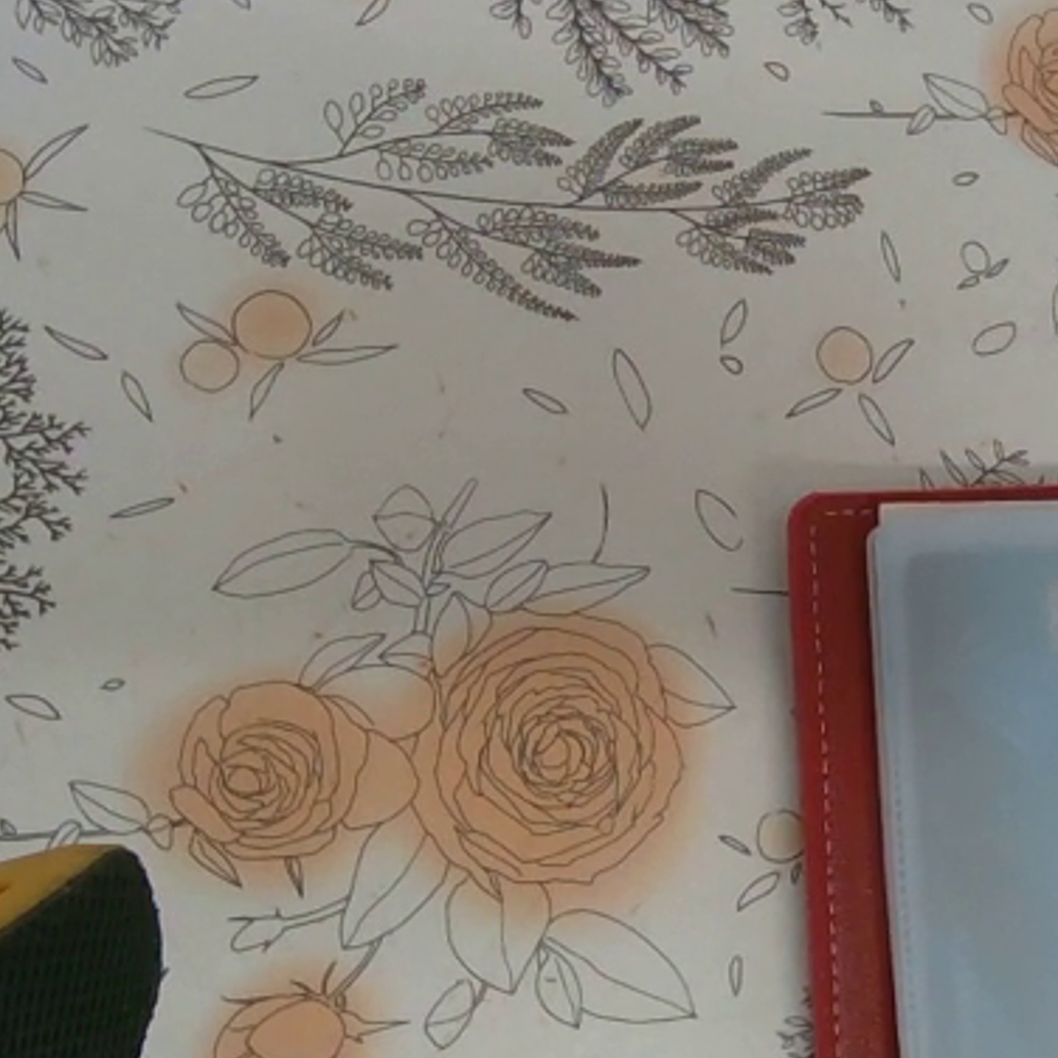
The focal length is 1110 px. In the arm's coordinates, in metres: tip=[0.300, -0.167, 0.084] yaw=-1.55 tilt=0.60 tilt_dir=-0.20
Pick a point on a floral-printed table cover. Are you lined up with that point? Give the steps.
Floral-printed table cover: pixel (353, 246)
Going straight down, the gripper lands at: (609, 784)
Gap right in the picture ~ -0.039 m
Gap up in the picture ~ 0.083 m
Picture right, in the arm's axes = (cos(yaw), sin(yaw)) = (cos(-1.55), sin(-1.55)) = (0.021, -1.000)
Picture up, in the arm's axes = (-sin(yaw), cos(yaw)) = (1.000, 0.021)
Move = gap right * picture right + gap up * picture up = -0.039 * (0.021, -1.000) + 0.083 * (1.000, 0.021) = (0.082, 0.041) m
Goal = tip + move = (0.300, -0.167) + (0.082, 0.041) = (0.382, -0.126) m
Distance to move = sqrt(0.082**2 + 0.041**2) = 0.092 m
Lined up (within 0.02 m)? 0.092 >= 0.02, so no
